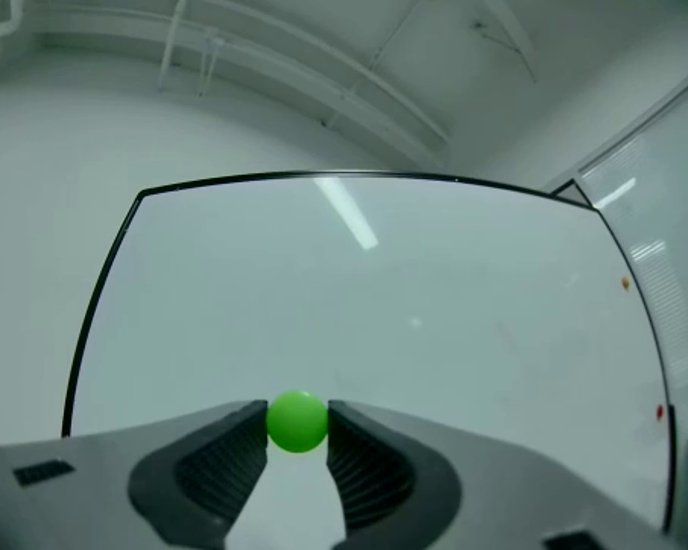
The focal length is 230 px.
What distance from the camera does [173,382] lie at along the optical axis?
20.0cm

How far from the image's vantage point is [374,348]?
256mm

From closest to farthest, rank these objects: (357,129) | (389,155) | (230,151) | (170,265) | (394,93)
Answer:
1. (170,265)
2. (230,151)
3. (394,93)
4. (357,129)
5. (389,155)

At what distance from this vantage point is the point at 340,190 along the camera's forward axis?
37.8cm

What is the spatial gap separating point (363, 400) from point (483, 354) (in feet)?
0.54

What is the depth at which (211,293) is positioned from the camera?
10.20 inches

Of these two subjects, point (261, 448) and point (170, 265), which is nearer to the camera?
point (261, 448)

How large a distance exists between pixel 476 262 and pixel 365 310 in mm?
198

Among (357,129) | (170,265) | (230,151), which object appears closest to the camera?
(170,265)

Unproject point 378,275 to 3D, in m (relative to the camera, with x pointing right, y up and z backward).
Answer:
(0.046, -0.001, -0.304)

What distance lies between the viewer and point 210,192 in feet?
1.14

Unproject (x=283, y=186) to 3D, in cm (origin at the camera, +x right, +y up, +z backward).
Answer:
(-10.0, 15.4, -36.9)

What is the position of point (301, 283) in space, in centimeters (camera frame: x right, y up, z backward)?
(-5.3, -1.0, -28.4)

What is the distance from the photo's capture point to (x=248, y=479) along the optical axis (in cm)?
7.3

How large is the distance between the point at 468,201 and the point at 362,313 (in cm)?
31.2

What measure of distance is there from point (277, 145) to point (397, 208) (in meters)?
1.37

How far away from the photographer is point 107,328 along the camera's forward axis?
0.688ft

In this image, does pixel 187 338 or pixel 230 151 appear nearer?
pixel 187 338

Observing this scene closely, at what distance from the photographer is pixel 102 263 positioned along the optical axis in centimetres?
49.9

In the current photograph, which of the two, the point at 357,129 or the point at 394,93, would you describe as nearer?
the point at 394,93

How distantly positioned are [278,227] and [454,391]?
0.32 m

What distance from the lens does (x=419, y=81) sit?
176.3 centimetres

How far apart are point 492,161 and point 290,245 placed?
2285 millimetres
